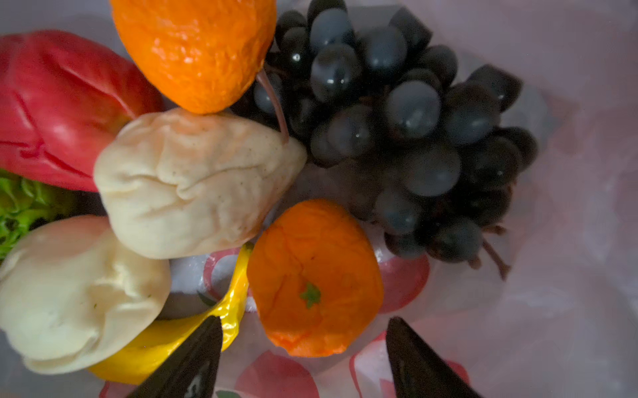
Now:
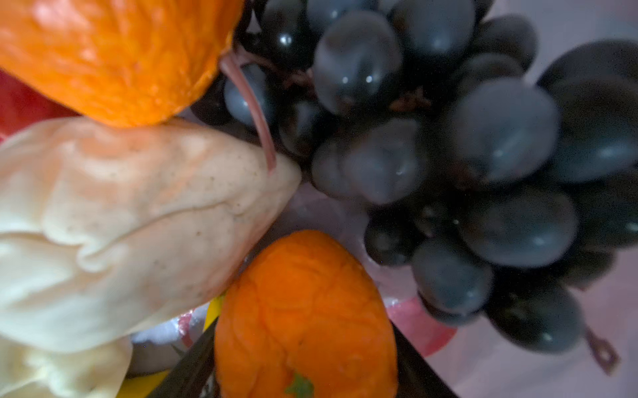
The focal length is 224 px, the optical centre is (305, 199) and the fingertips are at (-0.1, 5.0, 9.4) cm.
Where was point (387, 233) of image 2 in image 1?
[363, 193]
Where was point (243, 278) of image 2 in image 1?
[271, 227]
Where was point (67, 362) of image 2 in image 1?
[136, 272]
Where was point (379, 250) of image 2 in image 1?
[358, 205]
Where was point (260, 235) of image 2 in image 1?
[277, 197]
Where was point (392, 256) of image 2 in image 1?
[368, 211]
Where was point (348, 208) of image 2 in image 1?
[340, 181]
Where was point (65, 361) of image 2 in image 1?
[136, 271]
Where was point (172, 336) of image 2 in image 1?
[198, 284]
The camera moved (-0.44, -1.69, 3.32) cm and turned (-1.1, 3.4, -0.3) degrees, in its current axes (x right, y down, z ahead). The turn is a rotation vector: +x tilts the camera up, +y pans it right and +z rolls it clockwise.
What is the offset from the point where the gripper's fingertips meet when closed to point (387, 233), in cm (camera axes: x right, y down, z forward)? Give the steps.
Match in image 1: (363, 193)
Lens distortion: small
Corrected for the turn = (363, 193) rotated by (1.1, -3.4, 0.3) degrees = (349, 189)
Shift in y = 189 - 233 = -44 px
Pixels from centre = 189 - 199 = -10 px
Depth = (focal length · move down - pixels from centre · move ahead) / shift = (224 · (-1.69) - (-10) · 3.32) / (-44) = (-378.56 - (-33.2)) / (-44) = -345.36 / (-44) = 7.8 cm
Right of the camera = (x - centre x) · depth / focal length = (387 - 305) · 7.8 / 224 = 2.9 cm
Down from the camera = (y - centre y) · depth / focal length = (233 - 199) · 7.8 / 224 = 1.2 cm
From the fingertips = (right, down, depth) - fingertips = (2.9, 1.2, 7.8) - (-0.1, 5.0, 9.4) = (3.0, -3.8, -1.6) cm
Between the fingers? no
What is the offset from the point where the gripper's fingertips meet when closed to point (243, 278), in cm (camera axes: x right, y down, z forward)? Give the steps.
Match in image 1: (271, 227)
Lens distortion: small
Corrected for the turn = (271, 227) rotated by (1.1, -3.4, 0.3) degrees = (257, 223)
Shift in y = 223 - 278 = -55 px
Pixels from centre = 223 - 199 = 24 px
Depth = (focal length · move down - pixels from centre · move ahead) / shift = (224 · (-1.69) - 24 · 3.32) / (-55) = (-378.56 - 79.68) / (-55) = -458.24 / (-55) = 8.3 cm
Right of the camera = (x - centre x) · depth / focal length = (243 - 305) · 8.3 / 224 = -2.3 cm
Down from the camera = (y - centre y) · depth / focal length = (278 - 199) · 8.3 / 224 = 2.9 cm
From the fingertips = (right, down, depth) - fingertips = (-2.3, 2.9, 8.3) - (-0.1, 5.0, 9.4) = (-2.2, -2.1, -1.1) cm
Between the fingers? no
